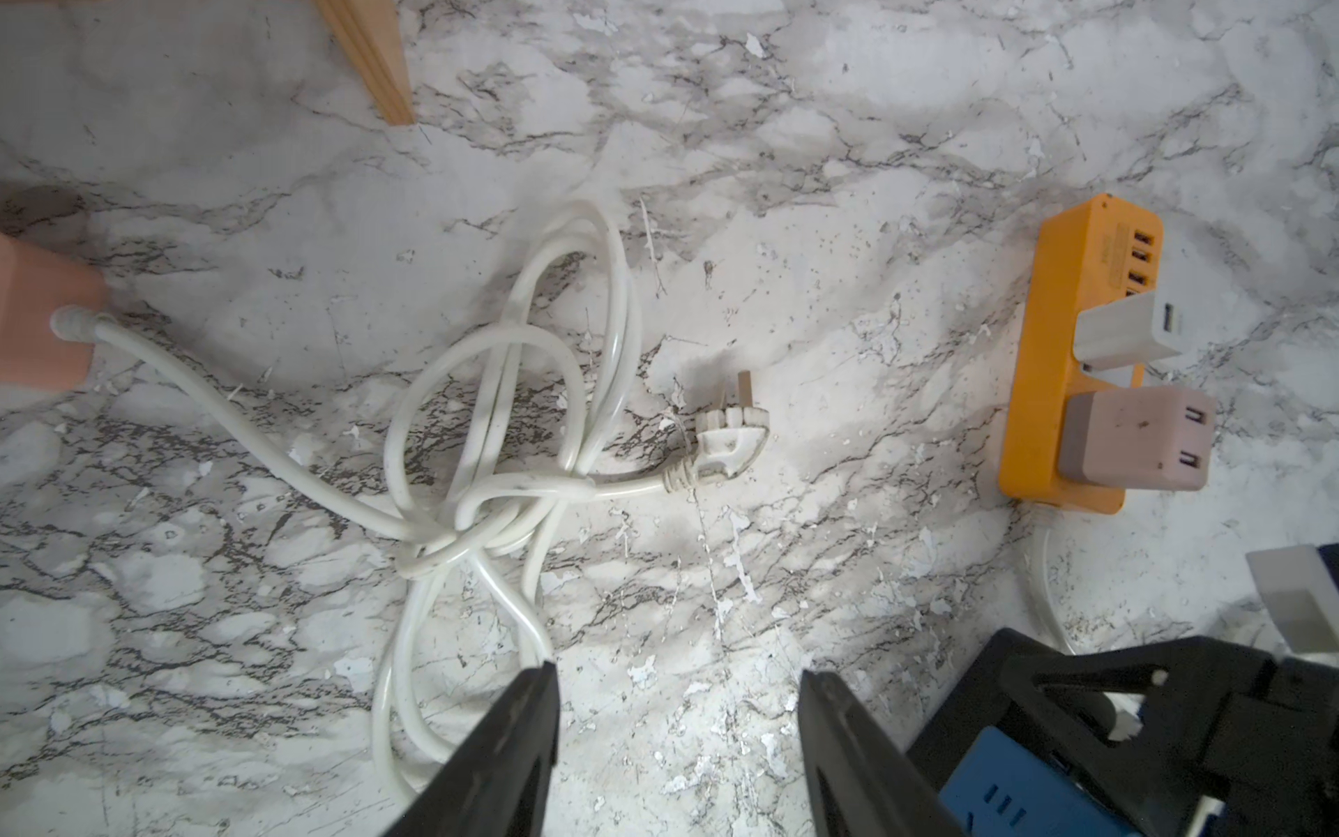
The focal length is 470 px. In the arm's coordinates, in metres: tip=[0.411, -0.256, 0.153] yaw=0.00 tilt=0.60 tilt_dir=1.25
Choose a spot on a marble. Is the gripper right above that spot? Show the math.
Marble: at (848, 149)
Going straight down, the gripper lands at: (615, 567)
Offset right in the picture ≈ 0.126 m
Offset up in the picture ≈ 0.211 m
Picture right, in the arm's axes = (cos(yaw), sin(yaw)) = (cos(0.00), sin(0.00)) = (1.000, 0.000)
Picture up, in the arm's axes = (-sin(yaw), cos(yaw)) = (0.000, 1.000)
Move = offset right × picture right + offset up × picture up = 0.126 × (1.000, 0.000) + 0.211 × (0.000, 1.000) = (0.126, 0.211) m
Target = tip + move = (0.411, -0.256) + (0.126, 0.211) = (0.537, -0.045) m
Distance to move = √(0.126² + 0.211²) = 0.246 m
Lined up (within 0.02 m)? 0.246 ≥ 0.02, so no
